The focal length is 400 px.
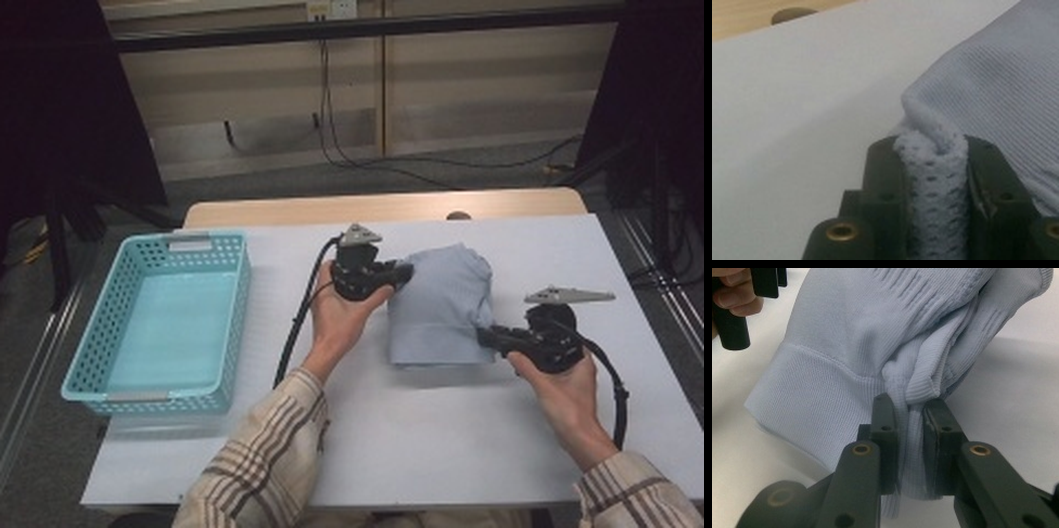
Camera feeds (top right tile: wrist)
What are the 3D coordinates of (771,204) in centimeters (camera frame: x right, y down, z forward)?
(-5.2, 3.4, 17.8)

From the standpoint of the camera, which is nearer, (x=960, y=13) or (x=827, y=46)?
(x=827, y=46)

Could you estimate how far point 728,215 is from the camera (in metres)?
0.17

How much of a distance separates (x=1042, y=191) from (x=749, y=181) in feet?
0.44

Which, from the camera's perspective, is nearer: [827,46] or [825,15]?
[827,46]

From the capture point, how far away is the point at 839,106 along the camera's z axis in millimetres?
233

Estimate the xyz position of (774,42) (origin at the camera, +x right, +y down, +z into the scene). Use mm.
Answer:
(-72, -57, 262)

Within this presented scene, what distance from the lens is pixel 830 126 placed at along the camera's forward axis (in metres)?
0.22

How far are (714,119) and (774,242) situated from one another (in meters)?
0.08

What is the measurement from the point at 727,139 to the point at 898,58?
0.429ft

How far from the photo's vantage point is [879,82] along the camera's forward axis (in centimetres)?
25.6

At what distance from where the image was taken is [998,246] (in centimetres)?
7.5

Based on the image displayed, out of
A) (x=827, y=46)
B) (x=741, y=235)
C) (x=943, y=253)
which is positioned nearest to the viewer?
(x=943, y=253)

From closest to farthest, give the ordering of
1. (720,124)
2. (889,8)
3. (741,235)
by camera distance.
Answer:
(741,235) → (720,124) → (889,8)

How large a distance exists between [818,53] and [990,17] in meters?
0.17

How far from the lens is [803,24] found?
11.15 inches

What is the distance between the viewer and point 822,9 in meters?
0.34

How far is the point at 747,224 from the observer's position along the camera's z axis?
169 mm

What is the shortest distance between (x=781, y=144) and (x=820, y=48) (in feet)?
0.30

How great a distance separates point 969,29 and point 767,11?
0.543 ft

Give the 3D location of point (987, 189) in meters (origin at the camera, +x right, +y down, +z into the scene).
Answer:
(0.021, 0.012, 0.080)

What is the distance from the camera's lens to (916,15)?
0.33 metres

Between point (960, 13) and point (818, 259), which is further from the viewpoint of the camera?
point (960, 13)
